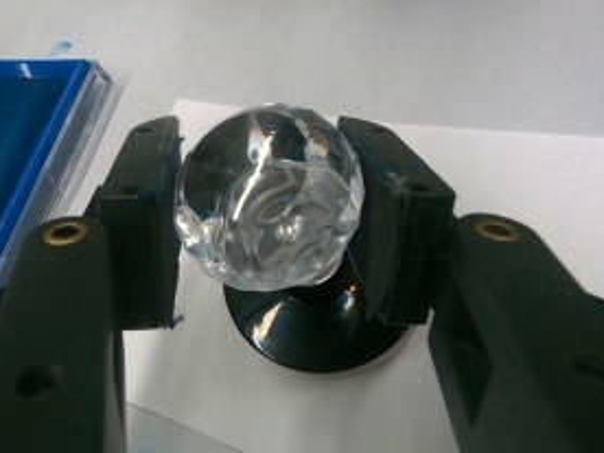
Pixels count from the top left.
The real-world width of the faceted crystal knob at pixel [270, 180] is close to 3 cm.
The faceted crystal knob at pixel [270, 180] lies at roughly 7 cm from the camera.
